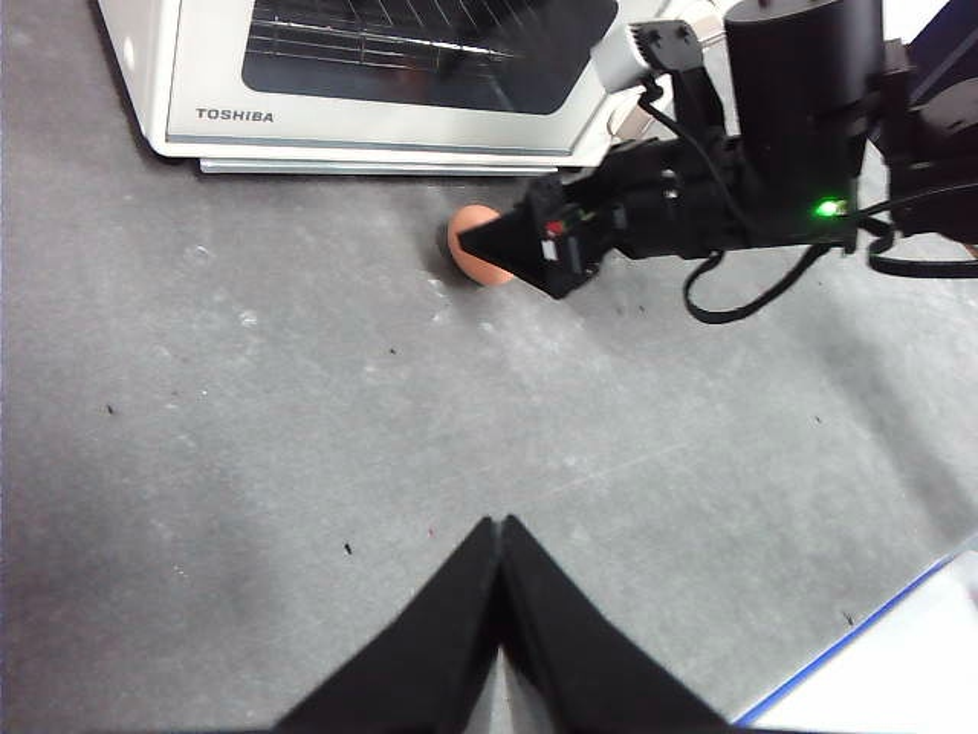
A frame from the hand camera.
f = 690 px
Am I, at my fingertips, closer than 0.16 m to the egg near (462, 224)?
nope
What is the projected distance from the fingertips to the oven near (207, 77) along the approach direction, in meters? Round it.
0.28 m more.
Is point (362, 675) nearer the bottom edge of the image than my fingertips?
Yep.
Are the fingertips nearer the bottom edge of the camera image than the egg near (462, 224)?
Yep.
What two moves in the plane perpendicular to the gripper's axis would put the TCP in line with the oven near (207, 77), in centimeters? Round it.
Shift 15 cm to the left and 9 cm up.
